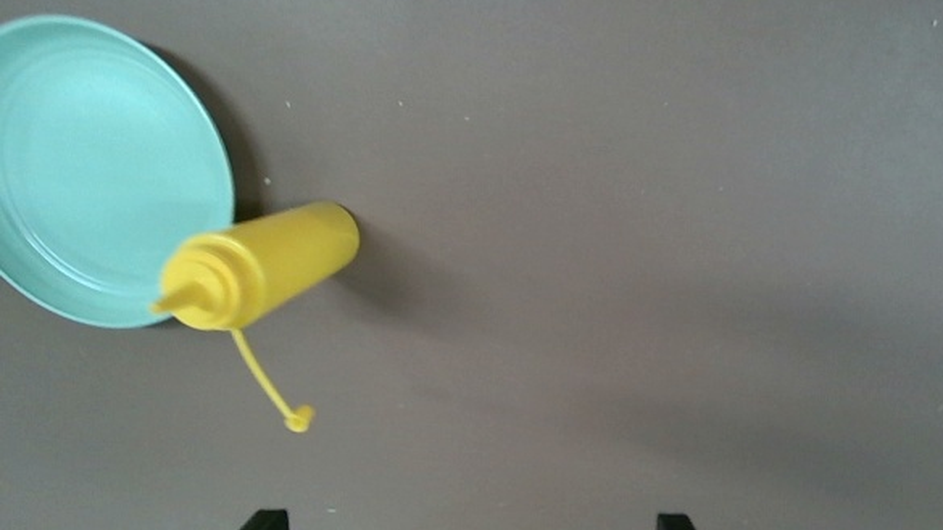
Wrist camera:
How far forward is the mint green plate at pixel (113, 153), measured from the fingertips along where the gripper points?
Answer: Roughly 27.1 centimeters.
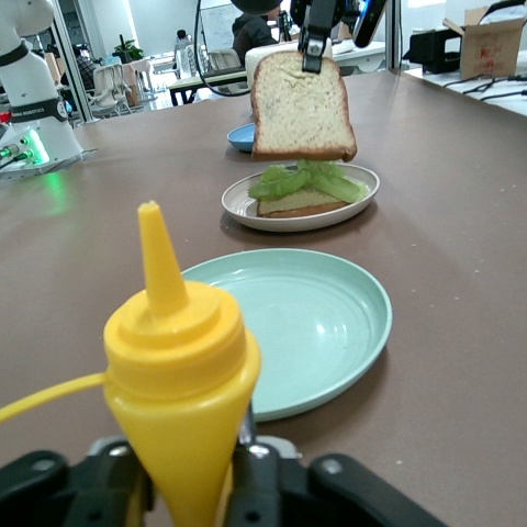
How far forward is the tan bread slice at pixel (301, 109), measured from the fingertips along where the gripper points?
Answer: Roughly 35.5 centimeters.
